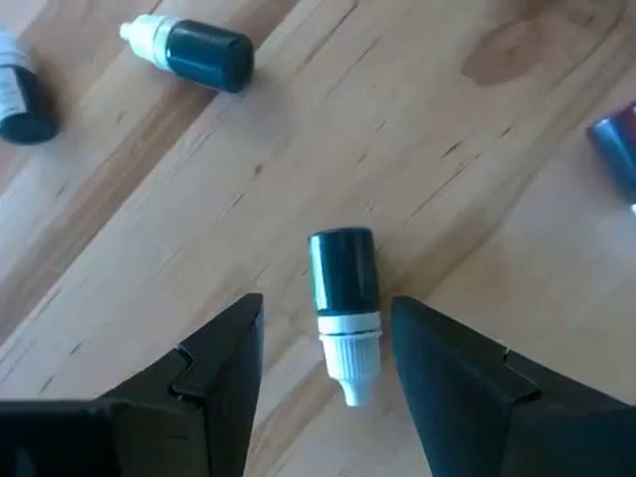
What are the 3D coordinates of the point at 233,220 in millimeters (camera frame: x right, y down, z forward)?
(-29, -6, 144)

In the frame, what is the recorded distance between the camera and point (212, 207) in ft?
0.48

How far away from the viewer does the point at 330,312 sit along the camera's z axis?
4.65 inches

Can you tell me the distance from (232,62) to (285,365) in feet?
0.32

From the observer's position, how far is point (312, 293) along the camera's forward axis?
0.14 meters

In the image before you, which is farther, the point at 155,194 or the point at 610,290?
the point at 155,194

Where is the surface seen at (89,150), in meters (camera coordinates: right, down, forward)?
(-0.087, -0.033, 0.157)

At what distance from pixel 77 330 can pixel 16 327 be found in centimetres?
2.7

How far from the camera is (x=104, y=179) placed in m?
0.15

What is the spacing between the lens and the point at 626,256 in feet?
0.40

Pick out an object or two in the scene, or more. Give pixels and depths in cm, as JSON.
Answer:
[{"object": "white cap", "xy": [353, 354], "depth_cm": 11.7}]

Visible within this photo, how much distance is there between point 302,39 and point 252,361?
112 mm

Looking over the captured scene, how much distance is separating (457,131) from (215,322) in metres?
0.10

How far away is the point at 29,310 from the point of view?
15.3 centimetres

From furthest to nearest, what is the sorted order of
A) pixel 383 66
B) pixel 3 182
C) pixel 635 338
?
1. pixel 3 182
2. pixel 383 66
3. pixel 635 338

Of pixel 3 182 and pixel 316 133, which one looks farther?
pixel 3 182

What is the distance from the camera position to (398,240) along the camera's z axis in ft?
0.44

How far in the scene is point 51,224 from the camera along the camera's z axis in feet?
0.51
